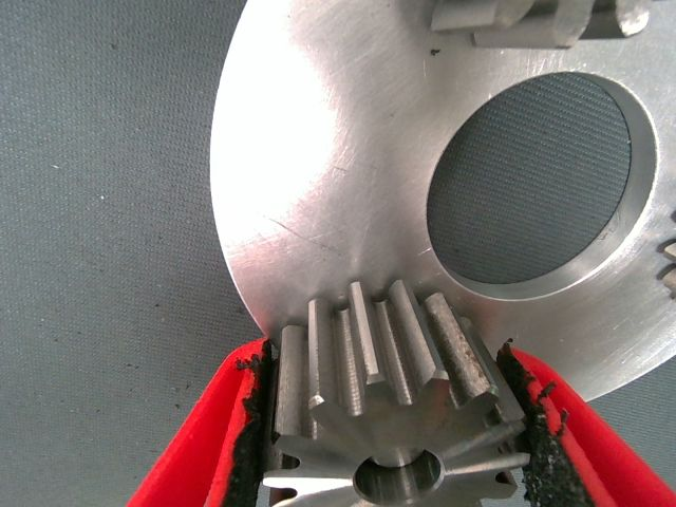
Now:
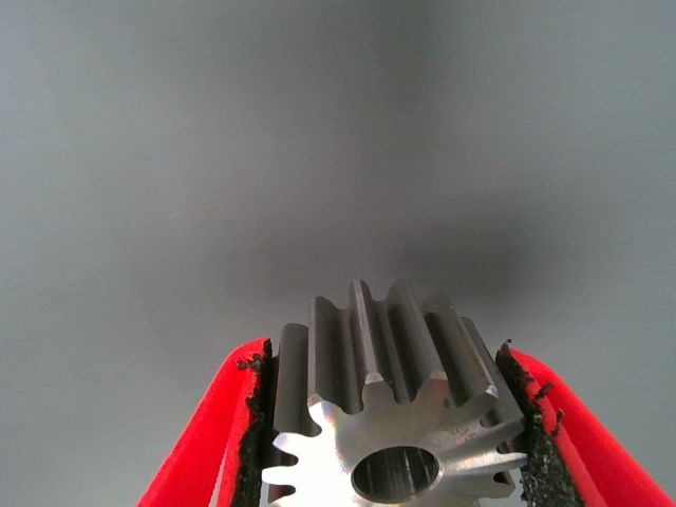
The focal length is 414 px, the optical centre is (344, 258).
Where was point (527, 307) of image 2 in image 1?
[49, 378]
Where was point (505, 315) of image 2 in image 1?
[28, 393]
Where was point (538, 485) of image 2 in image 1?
on the gripper
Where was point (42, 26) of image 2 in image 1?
out of view
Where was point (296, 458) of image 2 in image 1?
moved
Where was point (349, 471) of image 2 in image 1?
moved
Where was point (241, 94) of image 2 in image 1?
out of view
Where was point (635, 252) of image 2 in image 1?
[127, 282]
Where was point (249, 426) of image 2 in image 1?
on the gripper
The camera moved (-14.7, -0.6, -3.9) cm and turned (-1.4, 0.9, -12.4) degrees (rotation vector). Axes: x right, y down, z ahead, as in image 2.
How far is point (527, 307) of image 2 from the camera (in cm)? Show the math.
In image 1: (49, 378)
Lens distortion: small
Without the rotation = (49, 378) rotated by (1.4, -0.9, 12.4) degrees = (23, 301)
Parallax in x = 23 − 527 = -504 px
Pixels from centre = 23 − 344 = -321 px
Depth = (focal length × move right − pixels from centre × move ahead) / parallax = (414 × (-14.7) − (-321) × (-3.9)) / (-504) = (-6085.8 − 1251.9) / (-504) = -7337.7 / (-504) = 14.6 cm
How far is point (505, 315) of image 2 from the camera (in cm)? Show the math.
In image 1: (28, 393)
Lens distortion: small
Without the rotation = (28, 393) rotated by (1.4, -0.9, 12.4) degrees = (-1, 312)
Parallax in x = -1 − 505 = -506 px
Pixels from centre = -1 − 344 = -345 px
Depth = (focal length × move right − pixels from centre × move ahead) / parallax = (414 × (-14.7) − (-345) × (-3.9)) / (-506) = (-6085.8 − 1345.5) / (-506) = -7431.3 / (-506) = 14.7 cm
